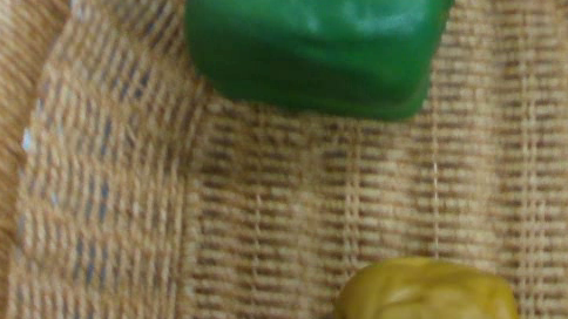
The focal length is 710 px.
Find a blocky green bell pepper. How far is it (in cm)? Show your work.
Location: (319, 29)
Opposite edges: (187, 34), (441, 34)
Apparent size = 441 - 187 = 254 px
True size ~ 7.2 cm
Distance from the camera = focal length * true size / apparent size = 710 * 7.2 / 254 = 20.1 cm
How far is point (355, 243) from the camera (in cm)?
23.4
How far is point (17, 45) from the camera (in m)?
0.208
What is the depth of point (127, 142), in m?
0.237
